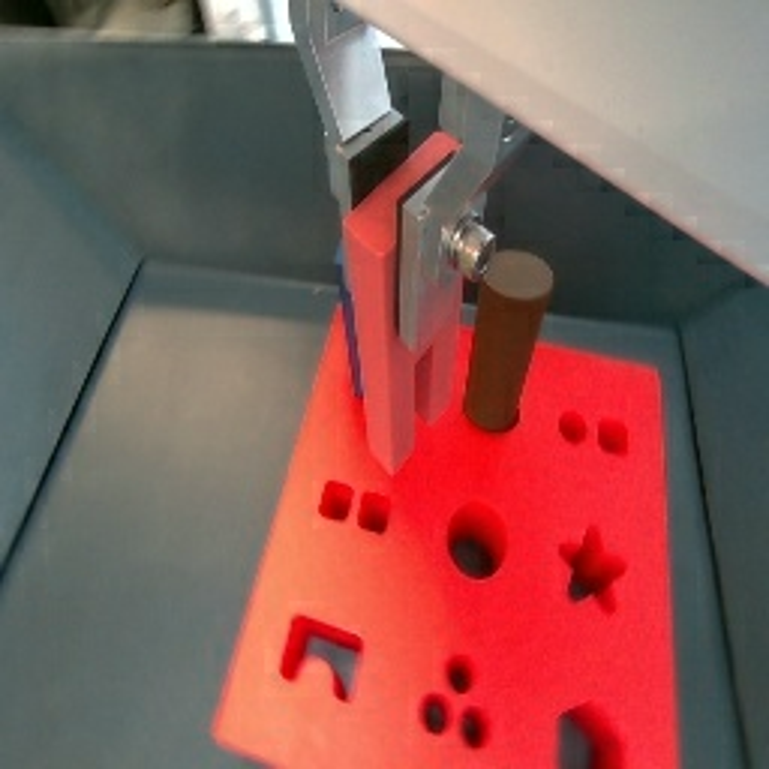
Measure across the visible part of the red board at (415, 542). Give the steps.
Real span: about 23.3 cm
Opposite edges: (271, 542), (665, 542)
Span in the image = 665 - 271 = 394 px
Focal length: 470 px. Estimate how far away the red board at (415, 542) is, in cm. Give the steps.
Depth = focal length * real span / span in the image = 470 * 23.3 / 394 = 27.8 cm
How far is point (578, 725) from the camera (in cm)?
26.7
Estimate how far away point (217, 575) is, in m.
0.329
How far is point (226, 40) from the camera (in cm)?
33.2
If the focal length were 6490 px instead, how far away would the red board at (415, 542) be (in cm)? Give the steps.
Depth = focal length * real span / span in the image = 6490 * 23.3 / 394 = 383.8 cm
